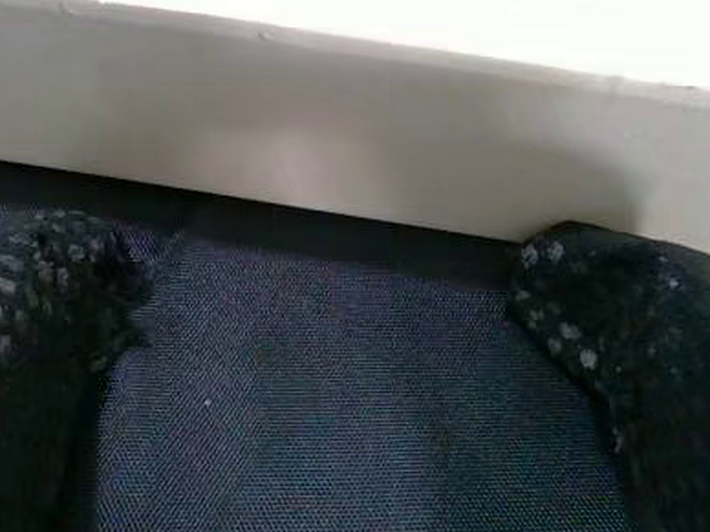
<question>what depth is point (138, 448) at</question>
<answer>8.8cm</answer>
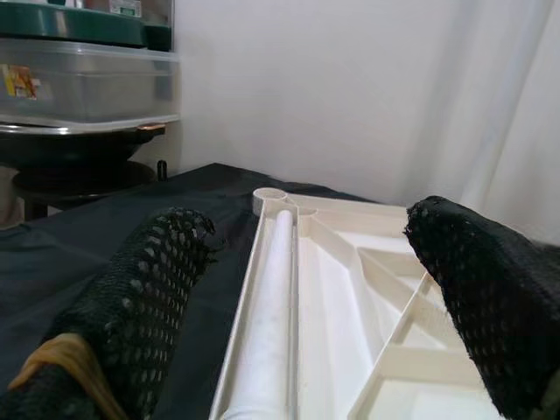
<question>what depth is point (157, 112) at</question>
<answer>77.6cm</answer>
